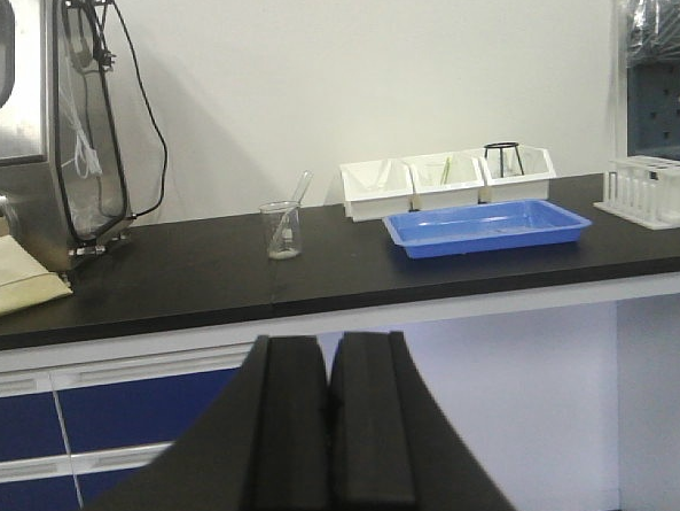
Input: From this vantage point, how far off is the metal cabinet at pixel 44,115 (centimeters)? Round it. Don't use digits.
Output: ninety-six centimetres
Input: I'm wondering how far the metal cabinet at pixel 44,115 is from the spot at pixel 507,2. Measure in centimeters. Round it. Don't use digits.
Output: one hundred eleven centimetres
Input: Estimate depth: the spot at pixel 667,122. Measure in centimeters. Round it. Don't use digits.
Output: one hundred fifty centimetres
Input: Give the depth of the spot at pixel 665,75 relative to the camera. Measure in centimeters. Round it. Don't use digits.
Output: one hundred forty-seven centimetres
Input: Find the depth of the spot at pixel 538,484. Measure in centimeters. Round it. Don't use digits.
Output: one hundred thirty-six centimetres
